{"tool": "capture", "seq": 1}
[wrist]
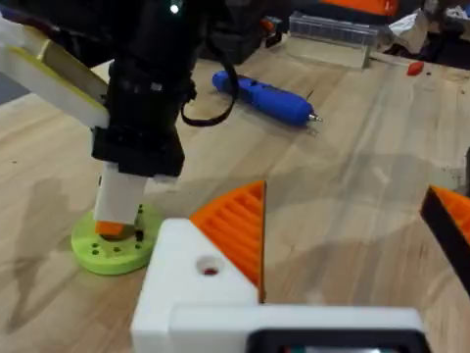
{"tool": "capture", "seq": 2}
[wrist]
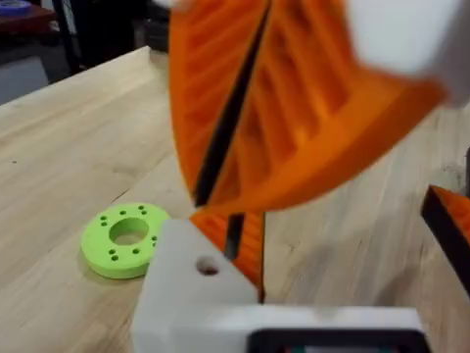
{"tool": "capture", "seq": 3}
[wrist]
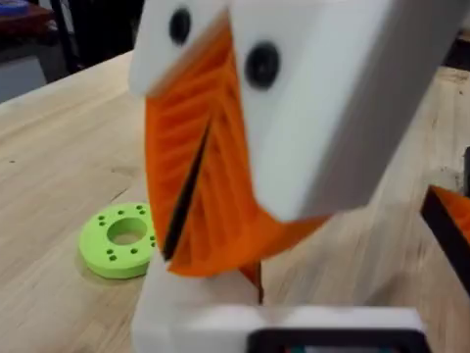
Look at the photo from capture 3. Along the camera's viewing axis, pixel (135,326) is 9.8 centimetres out.
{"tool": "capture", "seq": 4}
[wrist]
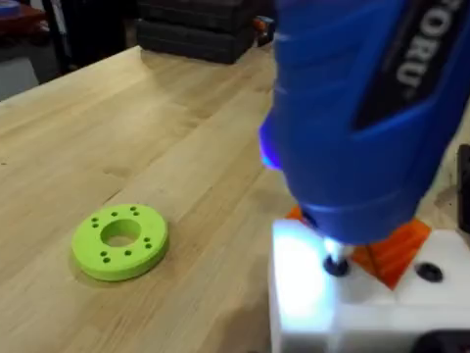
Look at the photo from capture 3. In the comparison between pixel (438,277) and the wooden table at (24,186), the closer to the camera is pixel (438,277).
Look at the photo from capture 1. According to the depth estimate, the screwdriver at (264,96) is 58.4 centimetres from the camera.
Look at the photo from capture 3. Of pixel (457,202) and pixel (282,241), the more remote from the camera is pixel (457,202).
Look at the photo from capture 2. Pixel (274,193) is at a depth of 9.5 centimetres.
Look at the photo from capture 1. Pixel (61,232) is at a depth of 38.7 centimetres.
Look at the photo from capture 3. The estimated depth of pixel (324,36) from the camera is 7.6 centimetres.
